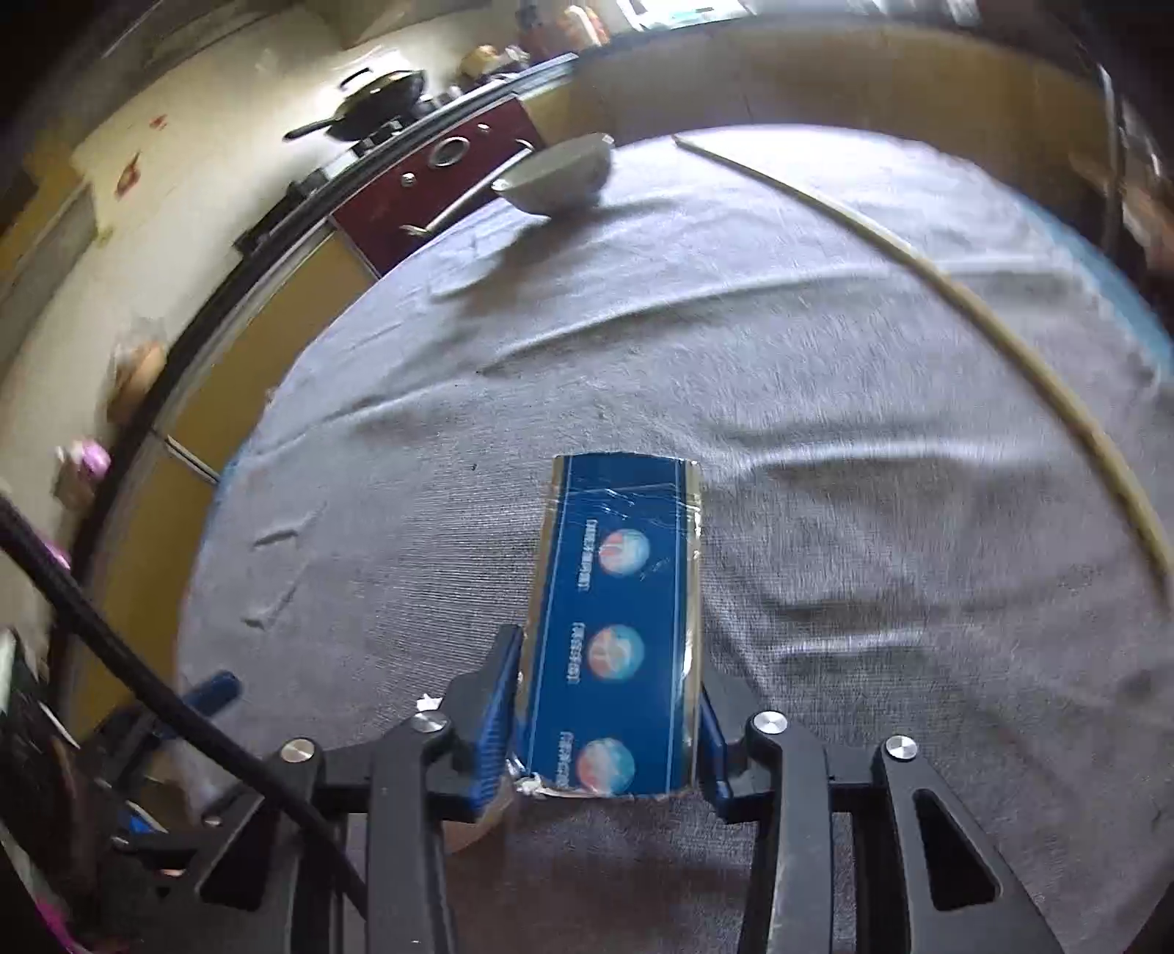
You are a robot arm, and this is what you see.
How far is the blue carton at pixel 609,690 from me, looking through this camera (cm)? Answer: It's about 8.8 centimetres away.
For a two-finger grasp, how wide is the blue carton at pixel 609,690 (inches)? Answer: Approximately 1.5 inches.
